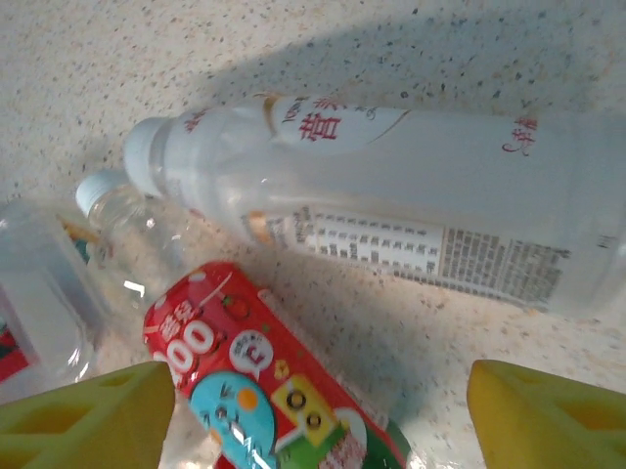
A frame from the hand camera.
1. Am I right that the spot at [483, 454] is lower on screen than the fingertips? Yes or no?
Yes
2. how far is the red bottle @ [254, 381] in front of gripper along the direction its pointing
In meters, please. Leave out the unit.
0.042
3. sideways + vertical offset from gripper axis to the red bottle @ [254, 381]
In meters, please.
0.025 to the left, then 0.046 down
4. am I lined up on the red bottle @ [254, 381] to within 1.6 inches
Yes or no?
No
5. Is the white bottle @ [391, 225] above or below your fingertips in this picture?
Above
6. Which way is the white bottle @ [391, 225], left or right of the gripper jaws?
right
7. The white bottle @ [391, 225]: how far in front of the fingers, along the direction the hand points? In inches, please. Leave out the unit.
1.9
